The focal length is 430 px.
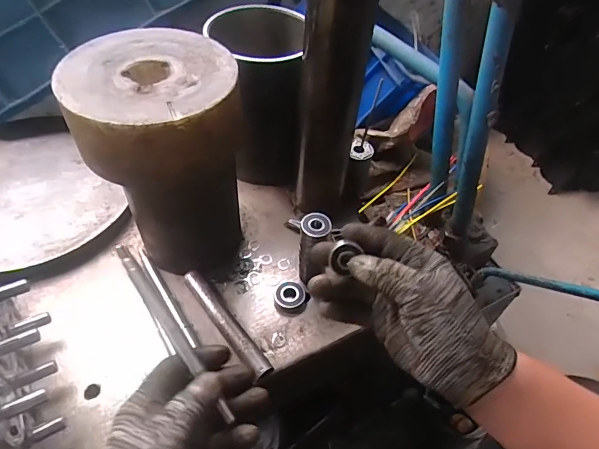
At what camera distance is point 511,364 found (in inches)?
12.09

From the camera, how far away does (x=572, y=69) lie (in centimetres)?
115.0

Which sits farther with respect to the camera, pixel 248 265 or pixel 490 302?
pixel 490 302

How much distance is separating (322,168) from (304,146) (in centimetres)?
3.6

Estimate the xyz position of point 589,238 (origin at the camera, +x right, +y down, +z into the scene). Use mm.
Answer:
(793, 38, 1146)

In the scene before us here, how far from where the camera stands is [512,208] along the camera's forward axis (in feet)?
4.164

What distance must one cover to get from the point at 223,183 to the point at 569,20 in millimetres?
1180

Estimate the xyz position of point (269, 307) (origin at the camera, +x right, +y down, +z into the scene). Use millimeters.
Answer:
(-33, 91, 475)

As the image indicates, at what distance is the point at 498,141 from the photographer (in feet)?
4.656

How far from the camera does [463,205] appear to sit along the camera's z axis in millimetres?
582

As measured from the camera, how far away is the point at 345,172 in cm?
53.5

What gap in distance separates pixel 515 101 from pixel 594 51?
0.273 meters

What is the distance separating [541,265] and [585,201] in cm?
23.3

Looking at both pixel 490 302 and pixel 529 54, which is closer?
pixel 490 302

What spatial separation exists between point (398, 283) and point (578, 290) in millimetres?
258

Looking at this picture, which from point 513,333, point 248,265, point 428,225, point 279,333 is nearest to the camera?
point 279,333

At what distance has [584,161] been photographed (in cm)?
119.9

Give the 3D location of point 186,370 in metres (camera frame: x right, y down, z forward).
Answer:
(-0.089, 0.115, 0.343)

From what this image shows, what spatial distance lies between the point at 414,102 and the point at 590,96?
0.729 meters

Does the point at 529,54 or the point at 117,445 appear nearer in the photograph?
the point at 117,445

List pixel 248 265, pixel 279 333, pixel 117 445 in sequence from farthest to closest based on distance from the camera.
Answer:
pixel 248 265
pixel 279 333
pixel 117 445

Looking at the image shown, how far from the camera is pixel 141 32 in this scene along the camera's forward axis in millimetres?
409

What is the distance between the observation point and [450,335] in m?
0.306
